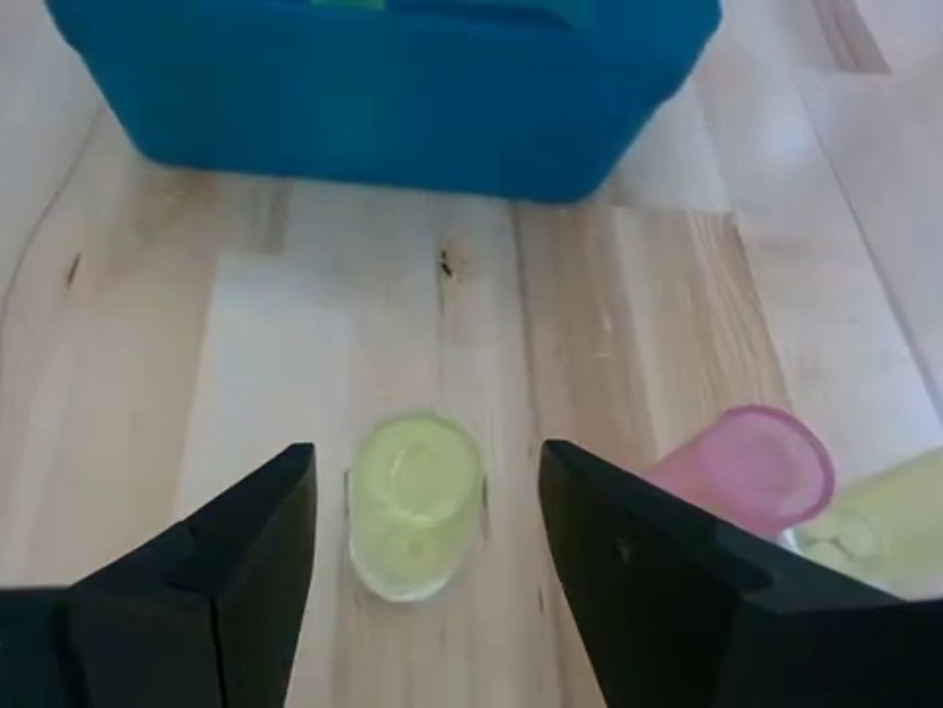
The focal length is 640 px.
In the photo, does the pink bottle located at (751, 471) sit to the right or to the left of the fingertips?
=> right
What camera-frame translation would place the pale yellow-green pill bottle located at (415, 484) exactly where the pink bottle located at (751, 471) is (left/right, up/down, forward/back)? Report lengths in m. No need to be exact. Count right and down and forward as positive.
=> [0.06, 0.00, 0.00]
